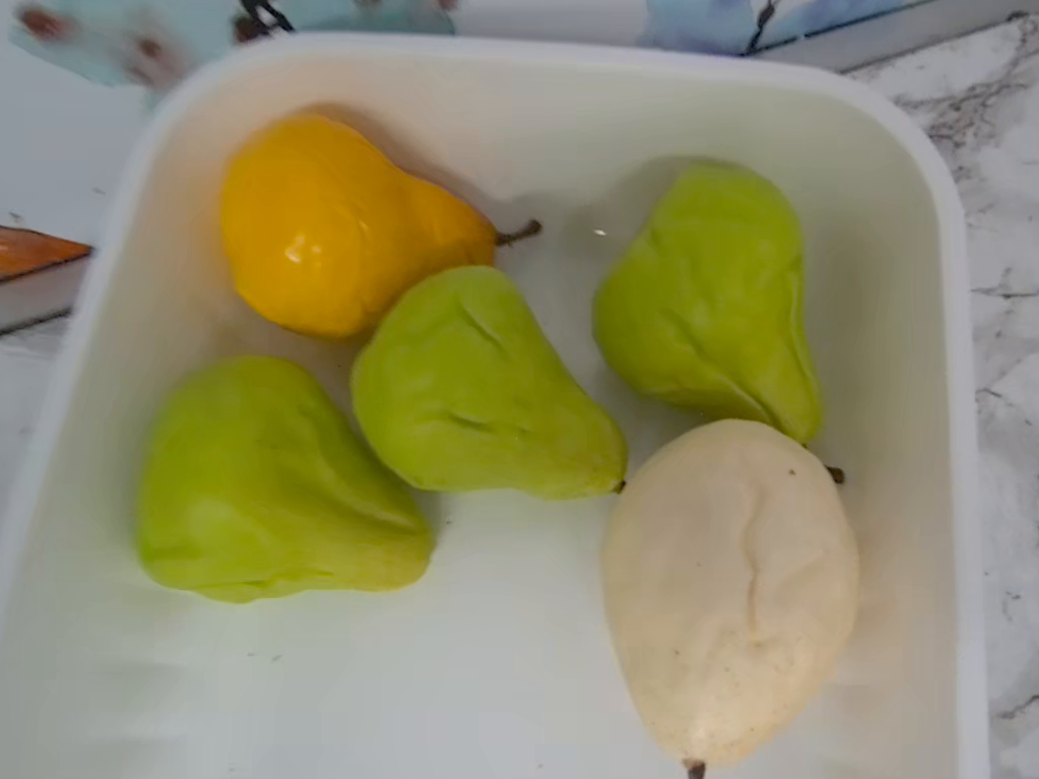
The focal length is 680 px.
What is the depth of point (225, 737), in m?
0.230
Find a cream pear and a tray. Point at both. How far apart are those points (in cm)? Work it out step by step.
Cream pear: pixel (732, 584), depth ≈ 17.1 cm
Tray: pixel (75, 712), depth ≈ 19.9 cm
Offset across the image ≈ 19.0 cm
Depth offset = 19.9 - 17.1 = 2.8 cm
Distance = sqrt(offset across the image^2 + depth offset^2) = sqrt(19.0^2 + 2.8^2) = 19.2 cm
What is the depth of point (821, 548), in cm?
17.7
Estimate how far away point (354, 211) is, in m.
0.201
